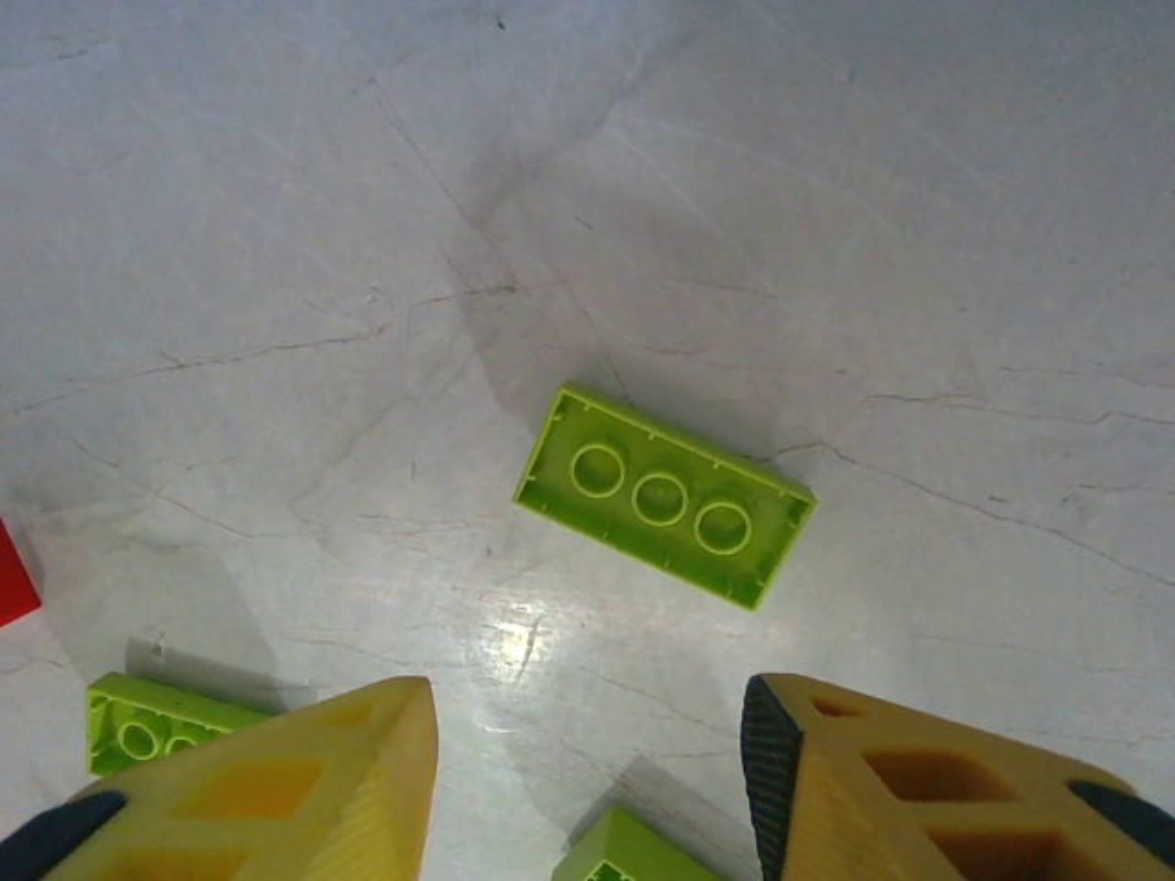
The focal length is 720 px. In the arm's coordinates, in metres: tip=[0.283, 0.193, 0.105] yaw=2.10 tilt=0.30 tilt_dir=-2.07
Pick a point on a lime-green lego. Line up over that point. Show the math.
Lime-green lego: pixel (637, 485)
Going straight down, the gripper lands at: (642, 520)
Gap right in the image ≈ -0.002 m
Gap up in the image ≈ 0.009 m
Image right, in the arm's axes = (cos(yaw), sin(yaw)) = (cos(2.10), sin(2.10)) = (-0.505, 0.863)
Image up, in the arm's axes = (-sin(yaw), cos(yaw)) = (-0.863, -0.505)
Move = gap right · image right + gap up · image up = -0.002 · (-0.505, 0.863) + 0.009 · (-0.863, -0.505) = (-0.007, -0.006) m
Target = tip + move = (0.283, 0.193) + (-0.007, -0.006) = (0.276, 0.187) m
Distance to move = √((-0.007)² + (-0.006)²) = 0.009 m
Lined up before moving (within 0.02 m)? 0.009 < 0.02, so yes
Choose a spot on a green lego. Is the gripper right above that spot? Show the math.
Green lego: pixel (617, 848)
Going straight down, the gripper lands at: (642, 520)
Gap right in the image ≈ -0.007 m
Gap up in the image ≈ -0.091 m
Image right, in the arm's axes = (cos(yaw), sin(yaw)) = (cos(2.10), sin(2.10)) = (-0.505, 0.863)
Image up, in the arm's axes = (-sin(yaw), cos(yaw)) = (-0.863, -0.505)
Move = gap right · image right + gap up · image up = -0.007 · (-0.505, 0.863) + (-0.091) · (-0.863, -0.505) = (0.082, 0.040) m
Target = tip + move = (0.283, 0.193) + (0.082, 0.040) = (0.365, 0.233) m
Distance to move = √(0.082² + 0.040²) = 0.091 m
Lined up (within 0.02 m)? 0.091 ≥ 0.02, so no
